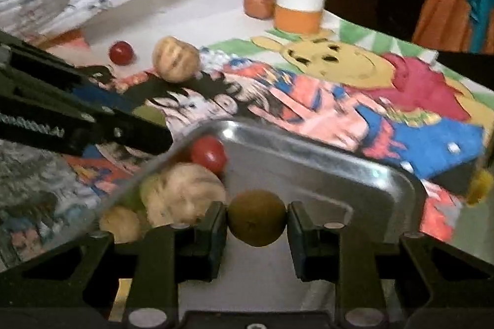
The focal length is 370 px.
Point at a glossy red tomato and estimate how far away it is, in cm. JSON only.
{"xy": [209, 153], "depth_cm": 28.2}
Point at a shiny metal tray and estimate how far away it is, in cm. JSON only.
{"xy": [332, 172], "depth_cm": 29.8}
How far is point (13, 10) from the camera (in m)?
0.352
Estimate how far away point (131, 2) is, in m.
0.507
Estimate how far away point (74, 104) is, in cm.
15.6
